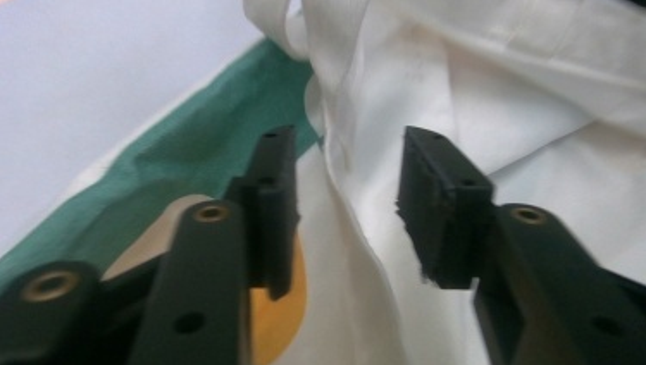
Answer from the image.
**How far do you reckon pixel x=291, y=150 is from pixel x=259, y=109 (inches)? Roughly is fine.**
around 4 in

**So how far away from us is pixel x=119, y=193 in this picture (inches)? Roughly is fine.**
around 7 in

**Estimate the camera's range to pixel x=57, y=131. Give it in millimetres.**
around 196 mm

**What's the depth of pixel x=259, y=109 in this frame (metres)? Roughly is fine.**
around 0.20 m

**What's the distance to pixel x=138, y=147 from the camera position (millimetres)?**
around 185 mm

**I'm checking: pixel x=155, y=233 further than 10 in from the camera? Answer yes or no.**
no

